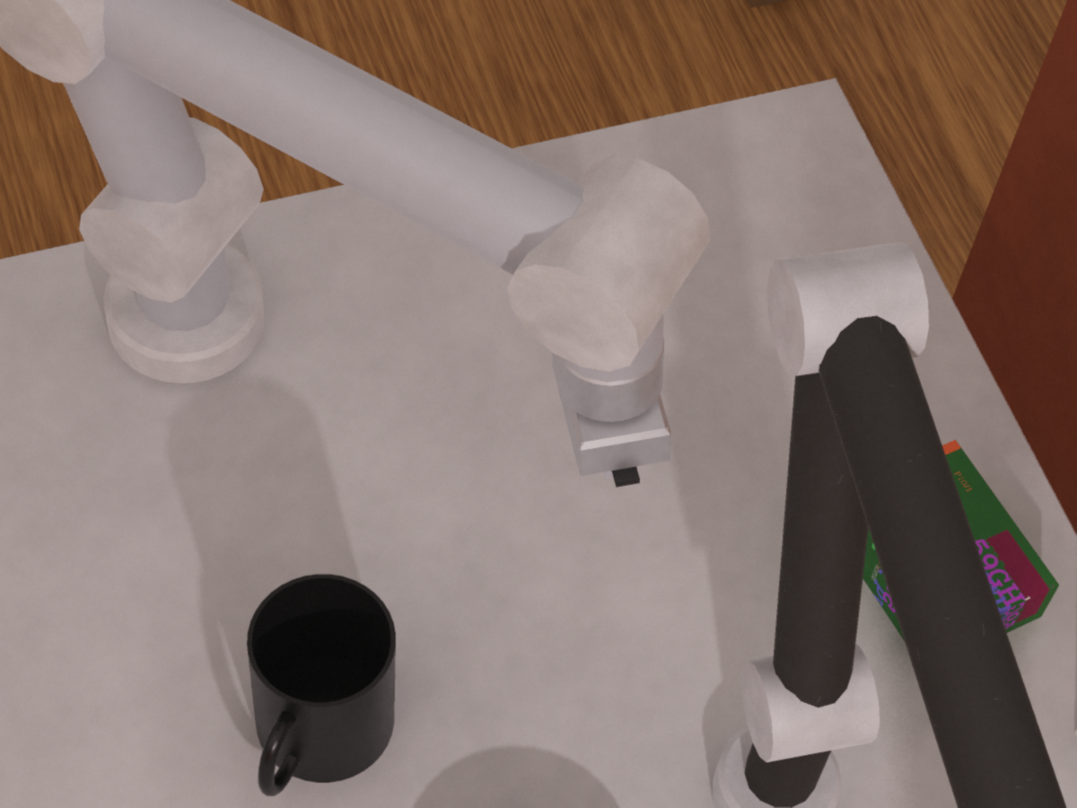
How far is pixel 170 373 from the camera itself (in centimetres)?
150.4

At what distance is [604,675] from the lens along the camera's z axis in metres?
1.42

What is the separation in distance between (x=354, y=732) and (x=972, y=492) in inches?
17.89

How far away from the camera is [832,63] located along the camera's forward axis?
9.182ft

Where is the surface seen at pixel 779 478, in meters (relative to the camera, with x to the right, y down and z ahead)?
(0.169, 0.053, 1.508)

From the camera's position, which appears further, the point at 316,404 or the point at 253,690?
the point at 316,404

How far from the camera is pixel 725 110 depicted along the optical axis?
5.548 ft

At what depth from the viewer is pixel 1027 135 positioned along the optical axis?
6.144ft

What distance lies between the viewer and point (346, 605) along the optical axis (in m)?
1.34

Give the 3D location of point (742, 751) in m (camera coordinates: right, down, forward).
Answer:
(0.129, 0.220, 1.355)

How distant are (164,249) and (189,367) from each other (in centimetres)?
13.5

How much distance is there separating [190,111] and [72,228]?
227 mm

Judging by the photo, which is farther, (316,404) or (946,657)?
(316,404)

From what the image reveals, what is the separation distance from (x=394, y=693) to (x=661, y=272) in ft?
1.08

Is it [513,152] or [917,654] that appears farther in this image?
[513,152]

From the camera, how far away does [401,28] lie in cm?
278.3

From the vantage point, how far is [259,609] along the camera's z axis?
1301 mm
